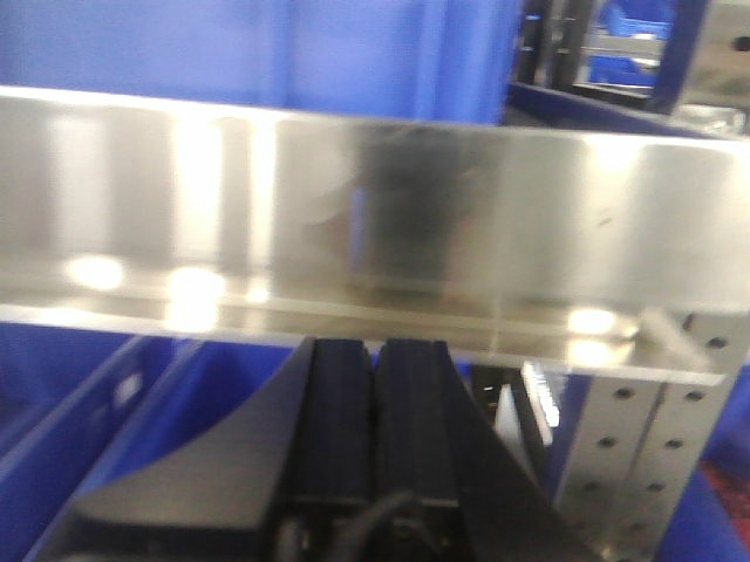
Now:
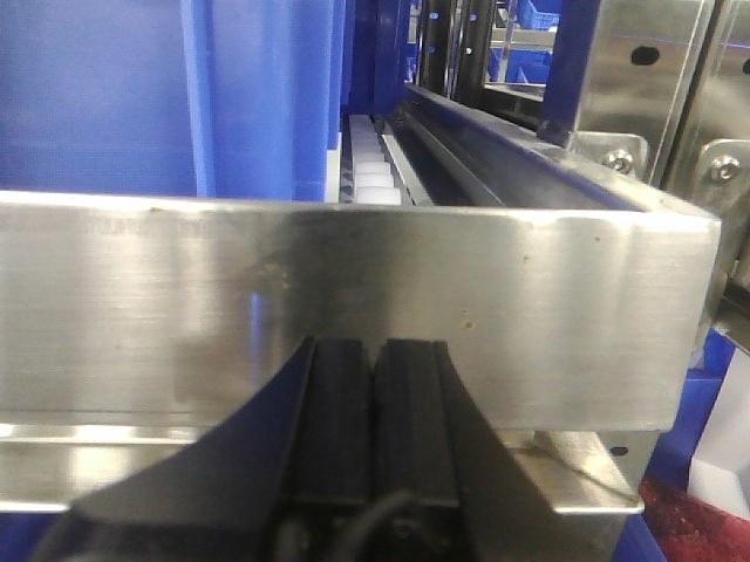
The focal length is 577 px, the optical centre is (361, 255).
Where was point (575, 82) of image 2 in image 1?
[682, 64]
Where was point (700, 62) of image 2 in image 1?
out of view
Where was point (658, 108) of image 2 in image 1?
out of view
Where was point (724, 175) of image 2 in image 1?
out of view
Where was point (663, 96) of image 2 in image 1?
out of view
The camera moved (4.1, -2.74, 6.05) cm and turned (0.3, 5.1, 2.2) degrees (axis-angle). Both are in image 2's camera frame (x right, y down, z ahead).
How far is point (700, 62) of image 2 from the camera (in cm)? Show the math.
In image 1: out of view, so can't triangulate
Estimated depth ≈ 25.2 cm
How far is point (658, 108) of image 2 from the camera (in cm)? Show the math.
In image 1: out of view, so can't triangulate
Estimated depth ≈ 26.1 cm
